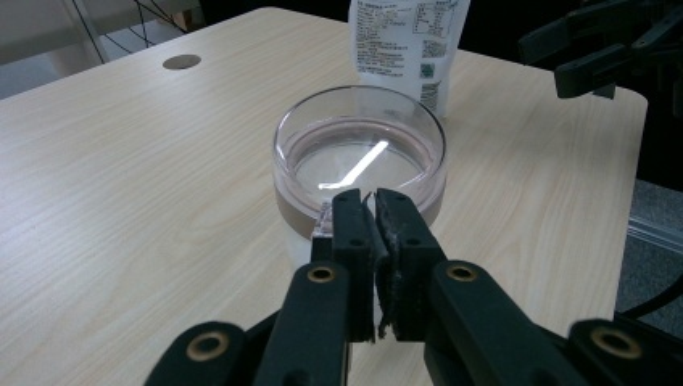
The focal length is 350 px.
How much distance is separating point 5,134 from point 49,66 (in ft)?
3.155

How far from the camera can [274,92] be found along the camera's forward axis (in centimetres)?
40.2

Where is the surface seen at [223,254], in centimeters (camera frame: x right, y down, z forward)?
(-8.1, 4.2, 23.8)

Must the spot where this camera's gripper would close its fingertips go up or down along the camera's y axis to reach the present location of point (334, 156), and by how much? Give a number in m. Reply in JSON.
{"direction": "up", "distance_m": 0.025}

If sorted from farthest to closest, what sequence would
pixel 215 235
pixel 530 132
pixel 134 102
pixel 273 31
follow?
pixel 273 31
pixel 134 102
pixel 530 132
pixel 215 235

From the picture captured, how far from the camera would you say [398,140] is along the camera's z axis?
17.9cm

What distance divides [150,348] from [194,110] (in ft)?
0.846

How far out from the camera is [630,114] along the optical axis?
0.358 m

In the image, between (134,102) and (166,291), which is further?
(134,102)

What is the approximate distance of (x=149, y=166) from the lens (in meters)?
0.306

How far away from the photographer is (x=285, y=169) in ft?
0.456

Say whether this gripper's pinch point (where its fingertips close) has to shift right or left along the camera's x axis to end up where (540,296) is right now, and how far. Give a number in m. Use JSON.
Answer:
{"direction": "right", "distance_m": 0.113}

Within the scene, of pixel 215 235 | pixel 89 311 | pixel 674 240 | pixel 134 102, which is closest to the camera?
pixel 89 311

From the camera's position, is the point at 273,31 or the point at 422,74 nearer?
the point at 422,74

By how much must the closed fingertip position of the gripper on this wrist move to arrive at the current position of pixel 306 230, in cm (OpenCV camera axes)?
(-2.3, 0.7, 2.5)

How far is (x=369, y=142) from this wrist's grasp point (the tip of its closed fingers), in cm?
7.5

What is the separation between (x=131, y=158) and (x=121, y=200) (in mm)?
55

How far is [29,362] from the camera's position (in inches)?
7.38

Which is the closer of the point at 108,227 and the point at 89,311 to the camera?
the point at 89,311

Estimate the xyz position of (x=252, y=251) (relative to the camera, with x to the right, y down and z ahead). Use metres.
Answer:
(-0.062, 0.040, 0.240)

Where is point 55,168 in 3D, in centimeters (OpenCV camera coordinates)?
(-25.1, -2.2, 30.4)

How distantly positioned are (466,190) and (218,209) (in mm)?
197

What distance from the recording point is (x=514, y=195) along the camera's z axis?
27.8 cm

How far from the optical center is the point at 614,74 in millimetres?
231

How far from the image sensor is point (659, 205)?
1010mm

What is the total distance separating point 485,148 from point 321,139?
204 millimetres

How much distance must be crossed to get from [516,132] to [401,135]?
0.706 feet
